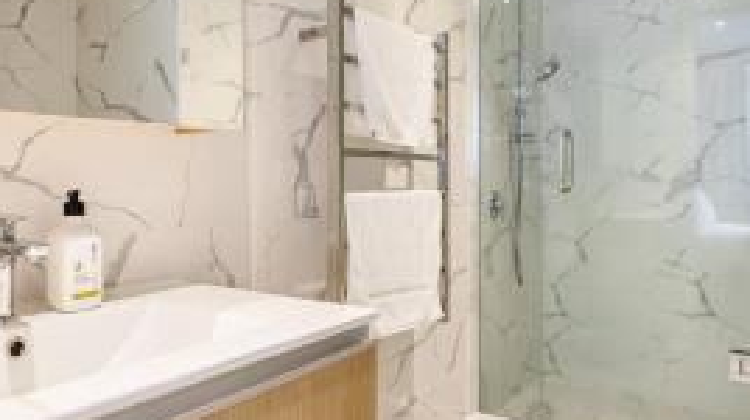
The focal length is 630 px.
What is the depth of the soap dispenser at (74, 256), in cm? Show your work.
Edge pixels: (75, 188), (74, 311)
Physical size ~ 19.4 cm
Size in the image = sqrt((75 - 74)**2 + (311 - 188)**2) = 123 px
Distance = focal length * physical size / size in the image = 630 * 19.4 / 123 = 99.4 cm
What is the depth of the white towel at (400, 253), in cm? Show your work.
Edge pixels: (393, 191), (396, 332)
Physical size ~ 36.2 cm
Size in the image = sqrt((396 - 393)**2 + (332 - 191)**2) = 141 px
Distance = focal length * physical size / size in the image = 630 * 36.2 / 141 = 161.7 cm
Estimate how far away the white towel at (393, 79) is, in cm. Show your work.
Edge pixels: (393, 20), (395, 144)
Physical size ~ 32.4 cm
Size in the image = sqrt((395 - 393)**2 + (144 - 20)**2) = 124 px
Distance = focal length * physical size / size in the image = 630 * 32.4 / 124 = 164.6 cm
